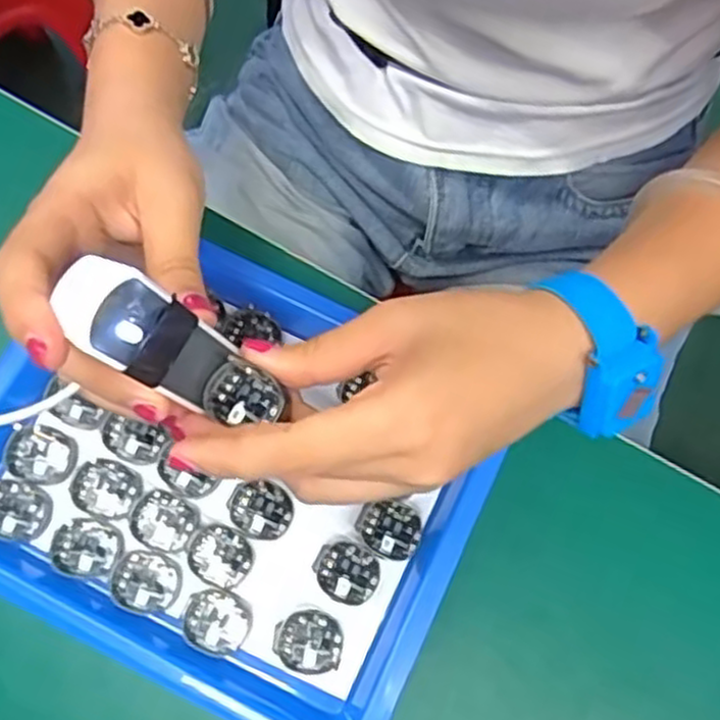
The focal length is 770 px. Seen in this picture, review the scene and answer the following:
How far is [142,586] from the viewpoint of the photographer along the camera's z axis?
32.9 centimetres

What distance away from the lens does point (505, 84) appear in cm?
38.8

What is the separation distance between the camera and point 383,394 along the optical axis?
0.238m

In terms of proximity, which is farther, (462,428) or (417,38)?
(417,38)

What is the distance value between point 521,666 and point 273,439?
180mm

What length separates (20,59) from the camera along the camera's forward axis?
1184 mm

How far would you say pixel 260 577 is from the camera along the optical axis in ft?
1.097

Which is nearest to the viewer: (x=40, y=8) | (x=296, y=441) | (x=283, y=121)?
(x=296, y=441)

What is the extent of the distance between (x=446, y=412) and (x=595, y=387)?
0.218ft

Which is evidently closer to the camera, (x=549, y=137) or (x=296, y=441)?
(x=296, y=441)

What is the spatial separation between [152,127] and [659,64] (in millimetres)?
252

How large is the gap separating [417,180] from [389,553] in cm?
21.2

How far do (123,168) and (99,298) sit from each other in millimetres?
77

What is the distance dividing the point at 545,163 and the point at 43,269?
0.930 ft

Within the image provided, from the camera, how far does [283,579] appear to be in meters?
0.334

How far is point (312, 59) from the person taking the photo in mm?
455

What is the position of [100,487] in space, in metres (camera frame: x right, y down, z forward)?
(-0.115, 0.057, 0.341)

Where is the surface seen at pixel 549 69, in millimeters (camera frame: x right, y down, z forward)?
(94, -144, 379)

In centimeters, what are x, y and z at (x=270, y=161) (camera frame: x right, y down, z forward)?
(-5.8, -12.8, 49.5)

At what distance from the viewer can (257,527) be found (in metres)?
0.339

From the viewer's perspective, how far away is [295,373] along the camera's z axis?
0.268 metres

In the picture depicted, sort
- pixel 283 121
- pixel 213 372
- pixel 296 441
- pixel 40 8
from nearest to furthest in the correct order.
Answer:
pixel 296 441, pixel 213 372, pixel 283 121, pixel 40 8

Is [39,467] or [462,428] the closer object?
[462,428]
